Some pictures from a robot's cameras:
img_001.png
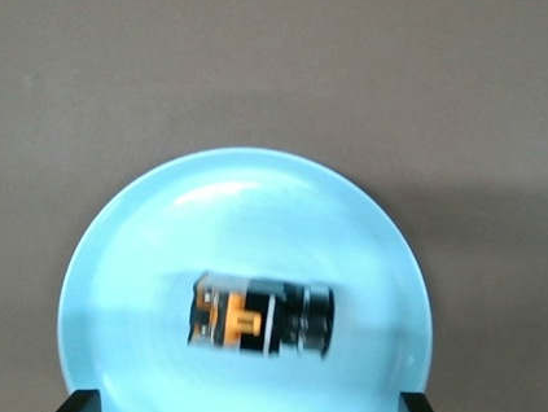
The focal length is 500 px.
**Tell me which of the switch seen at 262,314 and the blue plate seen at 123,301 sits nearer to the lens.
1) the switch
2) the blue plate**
1) the switch

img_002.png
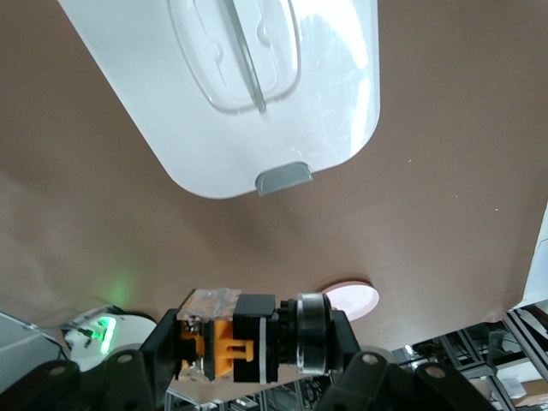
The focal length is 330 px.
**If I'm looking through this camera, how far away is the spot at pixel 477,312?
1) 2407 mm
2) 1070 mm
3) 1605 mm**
2) 1070 mm

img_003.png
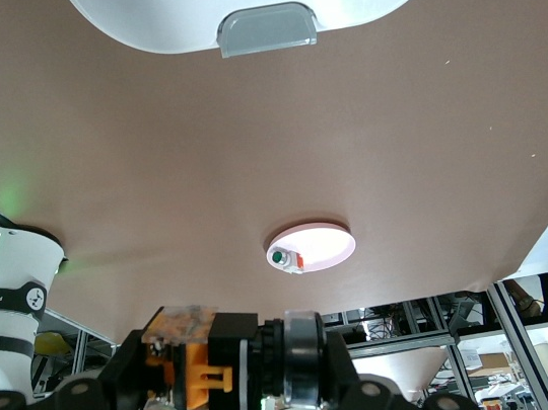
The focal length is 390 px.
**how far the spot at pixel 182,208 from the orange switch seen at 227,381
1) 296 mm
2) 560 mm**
2) 560 mm

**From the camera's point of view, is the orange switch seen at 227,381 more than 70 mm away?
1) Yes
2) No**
1) Yes

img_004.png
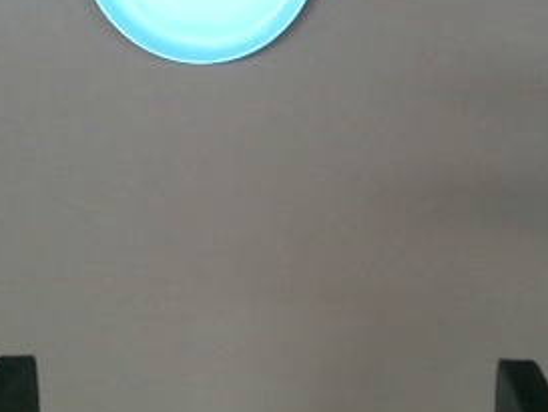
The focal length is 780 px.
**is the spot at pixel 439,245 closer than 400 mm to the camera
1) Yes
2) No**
2) No

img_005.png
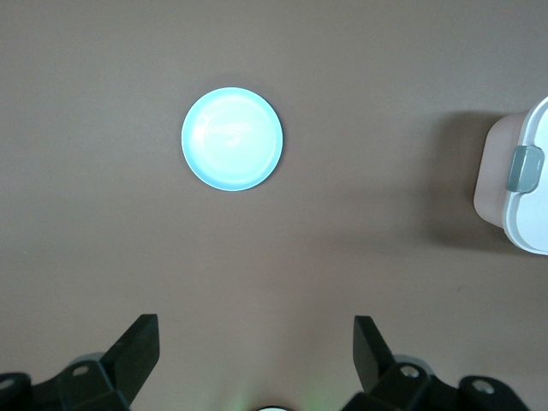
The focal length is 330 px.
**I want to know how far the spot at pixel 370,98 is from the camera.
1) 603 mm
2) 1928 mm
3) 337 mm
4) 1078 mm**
1) 603 mm

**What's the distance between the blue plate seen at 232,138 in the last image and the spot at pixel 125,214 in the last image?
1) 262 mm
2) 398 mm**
1) 262 mm

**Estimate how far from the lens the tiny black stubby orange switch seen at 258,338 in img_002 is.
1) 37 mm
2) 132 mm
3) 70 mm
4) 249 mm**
2) 132 mm

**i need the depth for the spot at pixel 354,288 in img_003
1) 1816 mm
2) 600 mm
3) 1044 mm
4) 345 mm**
3) 1044 mm

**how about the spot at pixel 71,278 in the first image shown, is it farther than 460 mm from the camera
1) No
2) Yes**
1) No

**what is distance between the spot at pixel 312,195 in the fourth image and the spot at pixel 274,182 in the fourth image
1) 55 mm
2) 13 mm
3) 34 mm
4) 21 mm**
3) 34 mm

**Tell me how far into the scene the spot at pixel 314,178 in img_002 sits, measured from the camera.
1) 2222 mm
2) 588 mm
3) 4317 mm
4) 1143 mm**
2) 588 mm

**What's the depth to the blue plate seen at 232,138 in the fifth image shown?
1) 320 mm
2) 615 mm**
2) 615 mm

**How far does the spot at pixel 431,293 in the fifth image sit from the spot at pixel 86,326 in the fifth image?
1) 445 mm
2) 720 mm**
2) 720 mm

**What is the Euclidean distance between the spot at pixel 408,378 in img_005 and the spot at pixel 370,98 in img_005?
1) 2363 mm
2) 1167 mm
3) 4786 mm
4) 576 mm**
4) 576 mm

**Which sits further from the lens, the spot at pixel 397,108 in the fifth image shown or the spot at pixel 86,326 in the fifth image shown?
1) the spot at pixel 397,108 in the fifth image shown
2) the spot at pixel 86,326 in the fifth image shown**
2) the spot at pixel 86,326 in the fifth image shown

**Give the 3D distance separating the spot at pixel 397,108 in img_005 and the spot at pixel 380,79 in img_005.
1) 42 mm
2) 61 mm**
2) 61 mm

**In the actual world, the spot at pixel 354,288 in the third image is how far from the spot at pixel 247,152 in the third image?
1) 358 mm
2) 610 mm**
2) 610 mm

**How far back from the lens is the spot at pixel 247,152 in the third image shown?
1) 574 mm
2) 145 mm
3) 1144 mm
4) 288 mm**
1) 574 mm

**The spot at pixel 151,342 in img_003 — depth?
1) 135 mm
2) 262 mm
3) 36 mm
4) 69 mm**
1) 135 mm

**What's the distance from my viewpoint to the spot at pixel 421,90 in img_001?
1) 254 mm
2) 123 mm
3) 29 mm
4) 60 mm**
1) 254 mm

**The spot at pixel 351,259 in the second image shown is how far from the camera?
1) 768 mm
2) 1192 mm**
1) 768 mm

